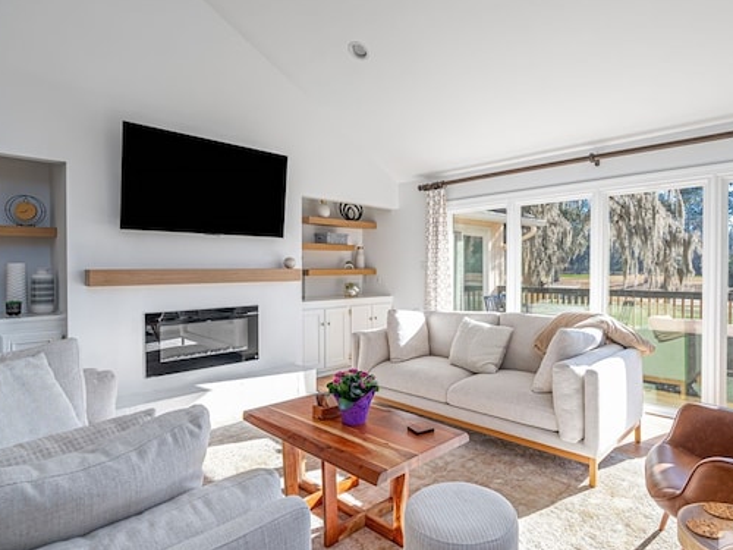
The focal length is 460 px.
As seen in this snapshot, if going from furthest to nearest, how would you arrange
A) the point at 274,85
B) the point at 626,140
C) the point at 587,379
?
the point at 274,85
the point at 626,140
the point at 587,379

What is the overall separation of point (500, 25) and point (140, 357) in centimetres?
380

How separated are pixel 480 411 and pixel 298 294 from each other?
246cm

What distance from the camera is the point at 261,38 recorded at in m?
4.45

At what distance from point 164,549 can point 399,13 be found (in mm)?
3659

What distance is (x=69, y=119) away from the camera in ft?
11.9

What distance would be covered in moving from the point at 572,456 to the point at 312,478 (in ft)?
5.13

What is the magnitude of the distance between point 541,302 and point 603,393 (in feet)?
7.38

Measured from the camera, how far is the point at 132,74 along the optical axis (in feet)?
12.9

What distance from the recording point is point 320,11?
379 cm

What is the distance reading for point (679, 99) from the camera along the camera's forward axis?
11.0 feet

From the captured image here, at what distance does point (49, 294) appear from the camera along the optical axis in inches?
147

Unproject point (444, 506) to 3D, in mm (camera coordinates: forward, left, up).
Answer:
(1677, -292, -853)

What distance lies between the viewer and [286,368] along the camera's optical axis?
4625 millimetres

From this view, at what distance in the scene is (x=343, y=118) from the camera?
5219mm

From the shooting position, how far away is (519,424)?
2.91m

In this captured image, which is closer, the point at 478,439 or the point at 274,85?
the point at 478,439

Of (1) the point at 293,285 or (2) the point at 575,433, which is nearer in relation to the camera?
(2) the point at 575,433

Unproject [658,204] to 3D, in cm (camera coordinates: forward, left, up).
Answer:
(387, -255, 61)

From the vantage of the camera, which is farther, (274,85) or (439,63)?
(274,85)

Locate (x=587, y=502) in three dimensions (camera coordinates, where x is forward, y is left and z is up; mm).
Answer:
(2403, -1194, -1228)

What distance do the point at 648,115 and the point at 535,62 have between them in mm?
1049

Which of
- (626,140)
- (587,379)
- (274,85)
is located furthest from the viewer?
(274,85)
